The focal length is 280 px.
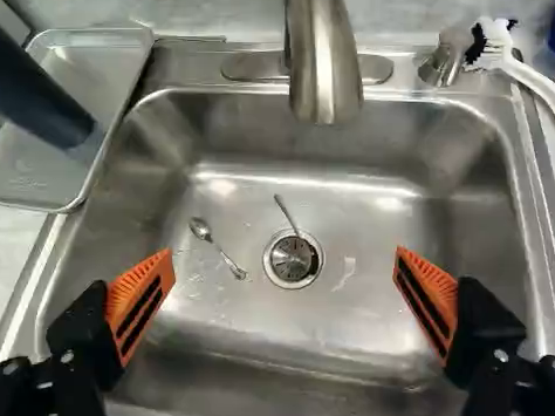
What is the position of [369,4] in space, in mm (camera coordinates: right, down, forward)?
(133, -297, 383)

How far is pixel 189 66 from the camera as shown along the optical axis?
442mm

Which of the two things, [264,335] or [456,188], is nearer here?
[456,188]

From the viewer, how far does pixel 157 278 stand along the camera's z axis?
0.542ft

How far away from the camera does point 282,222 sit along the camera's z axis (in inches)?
22.57

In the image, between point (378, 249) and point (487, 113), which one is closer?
point (487, 113)

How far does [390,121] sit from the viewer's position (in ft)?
1.395

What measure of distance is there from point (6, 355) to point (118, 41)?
477 millimetres

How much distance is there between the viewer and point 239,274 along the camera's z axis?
0.551 meters

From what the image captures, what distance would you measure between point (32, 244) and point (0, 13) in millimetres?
380

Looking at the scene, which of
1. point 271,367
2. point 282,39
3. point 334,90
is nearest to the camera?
point 334,90

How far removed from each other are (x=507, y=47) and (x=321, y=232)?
0.398 metres

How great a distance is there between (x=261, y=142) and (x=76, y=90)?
32.0 centimetres

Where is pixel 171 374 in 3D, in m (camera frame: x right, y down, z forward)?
(-0.159, 0.248, 0.436)

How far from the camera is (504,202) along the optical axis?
344 millimetres

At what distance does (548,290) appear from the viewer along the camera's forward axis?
28.8 centimetres

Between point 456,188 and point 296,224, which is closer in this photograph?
point 456,188

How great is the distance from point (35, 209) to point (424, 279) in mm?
443

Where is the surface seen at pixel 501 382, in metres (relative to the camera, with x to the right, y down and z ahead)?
(0.077, 0.060, 0.097)

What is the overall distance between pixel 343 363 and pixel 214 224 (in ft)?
1.133

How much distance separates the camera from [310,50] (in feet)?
0.562

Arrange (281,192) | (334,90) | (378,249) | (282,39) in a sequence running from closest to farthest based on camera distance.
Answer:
(334,90) → (282,39) → (378,249) → (281,192)

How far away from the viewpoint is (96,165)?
36.7cm
